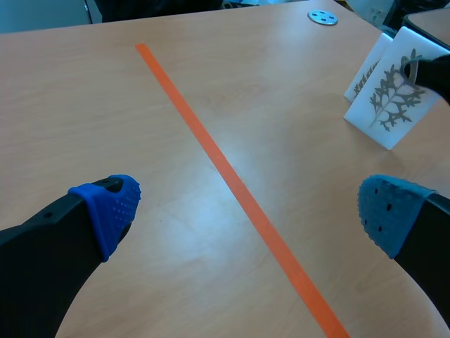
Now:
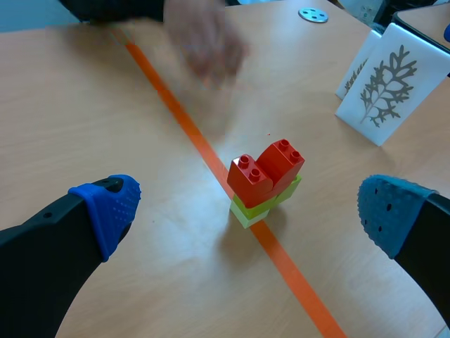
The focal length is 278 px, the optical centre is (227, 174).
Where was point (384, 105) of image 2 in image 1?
[395, 109]
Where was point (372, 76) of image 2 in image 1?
[382, 80]
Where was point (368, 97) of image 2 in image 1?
[378, 101]
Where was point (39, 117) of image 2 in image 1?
[50, 115]
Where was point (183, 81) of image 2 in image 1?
[192, 82]
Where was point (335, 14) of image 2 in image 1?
[345, 16]
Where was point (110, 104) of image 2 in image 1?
[120, 104]
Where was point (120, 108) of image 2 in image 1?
[129, 108]
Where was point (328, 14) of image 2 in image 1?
[338, 16]
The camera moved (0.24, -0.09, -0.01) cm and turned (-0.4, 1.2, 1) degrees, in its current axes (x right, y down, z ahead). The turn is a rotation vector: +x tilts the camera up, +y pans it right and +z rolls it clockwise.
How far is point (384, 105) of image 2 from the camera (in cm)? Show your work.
In image 1: (395, 109)
Lens distortion: small
Corrected for the turn = (395, 109) rotated by (0.4, -1.2, -1) degrees = (386, 105)
Disparity in x = 386 − 384 = 2 px, too small to triangulate
Depth ≈ 39.2 cm
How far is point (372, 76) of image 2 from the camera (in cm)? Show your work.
In image 1: (382, 80)
Lens distortion: small
Corrected for the turn = (382, 80) rotated by (0.4, -1.2, -1) degrees = (373, 76)
Disparity in x = 373 − 372 = 1 px, too small to triangulate
Depth ≈ 38.7 cm
